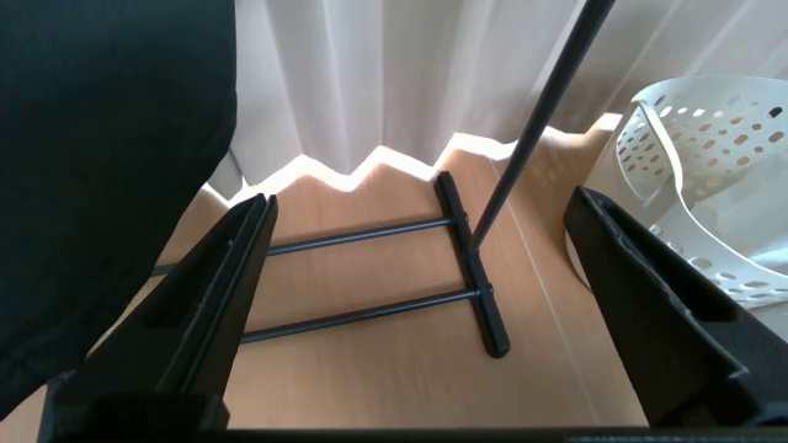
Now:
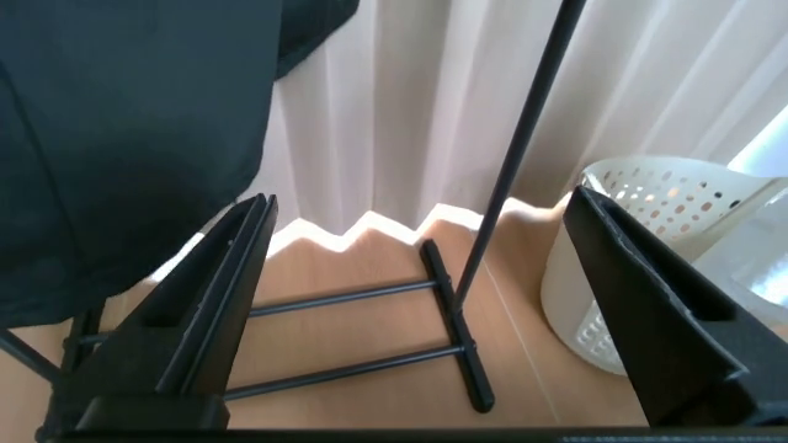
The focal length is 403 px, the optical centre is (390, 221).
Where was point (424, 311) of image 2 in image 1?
[437, 252]
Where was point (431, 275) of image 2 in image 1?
[446, 212]
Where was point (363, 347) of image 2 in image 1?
[373, 290]
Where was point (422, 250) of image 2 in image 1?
[438, 184]
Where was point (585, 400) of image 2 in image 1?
[606, 346]
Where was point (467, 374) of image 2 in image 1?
[481, 319]
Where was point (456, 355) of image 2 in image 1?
[470, 298]
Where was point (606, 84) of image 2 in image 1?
out of view
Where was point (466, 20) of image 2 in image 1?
out of view
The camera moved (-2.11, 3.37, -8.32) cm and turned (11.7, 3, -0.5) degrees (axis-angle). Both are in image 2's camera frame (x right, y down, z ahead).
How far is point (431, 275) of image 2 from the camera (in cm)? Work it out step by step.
Match in image 1: (446, 212)
Lens distortion: small
With the camera's turn undone = (446, 212) rotated by (-11.7, -3, 0.5) degrees = (425, 295)
Parallax in y = 295 - 275 = 20 px
Pixels from centre = 295 - 221 = 74 px
Depth = (focal length * move down - pixels from centre * move ahead) / parallax = (403 * 3.37 - 74 * (-8.32)) / 20 = (1358.11 - (-615.68)) / 20 = 1973.79 / 20 = 98.7 cm
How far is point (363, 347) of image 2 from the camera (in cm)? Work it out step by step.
Match in image 1: (373, 290)
Lens distortion: small
With the camera's turn undone = (373, 290) rotated by (-11.7, -3, 0.5) degrees = (349, 379)
Parallax in y = 379 - 347 = 32 px
Pixels from centre = 379 - 221 = 158 px
Depth = (focal length * move down - pixels from centre * move ahead) / parallax = (403 * 3.37 - 158 * (-8.32)) / 32 = (1358.11 - (-1314.56)) / 32 = 2672.67 / 32 = 83.5 cm
